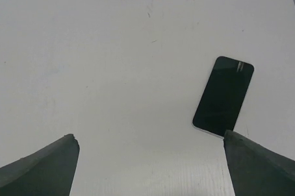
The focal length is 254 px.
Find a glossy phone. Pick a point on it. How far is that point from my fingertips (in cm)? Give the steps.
Where the fingertips would meet: pixel (150, 137), depth: about 14.9 cm
Glossy phone: pixel (223, 104), depth: about 43.9 cm
Ahead = object depth - fingertip depth = 43.9 - 14.9 = 29.0 cm
Right of the fingertips: about 12.4 cm
Down from the fingertips: about -2.2 cm
Straight-line distance = sqrt(ahead^2 + right^2 + down^2) = sqrt(29.0^2 + 12.4^2 + (-2.2)^2) = 31.6 cm
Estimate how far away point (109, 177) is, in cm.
42.6
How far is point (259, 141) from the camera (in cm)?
41.3
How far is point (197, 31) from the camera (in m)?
0.502
